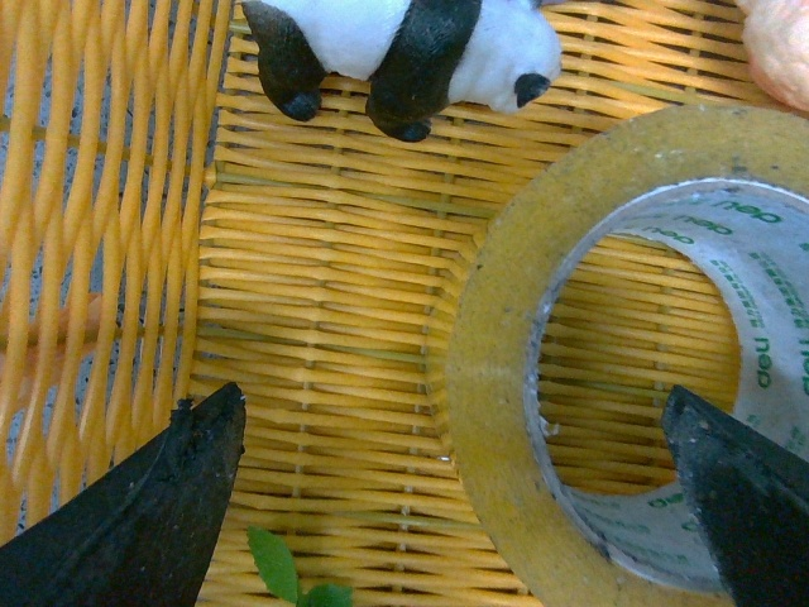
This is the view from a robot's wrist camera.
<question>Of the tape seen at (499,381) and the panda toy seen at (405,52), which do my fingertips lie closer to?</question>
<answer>the tape</answer>
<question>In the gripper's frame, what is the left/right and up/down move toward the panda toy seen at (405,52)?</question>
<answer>left: 10 mm, up: 61 mm</answer>
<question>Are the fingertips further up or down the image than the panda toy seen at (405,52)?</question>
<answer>down</answer>
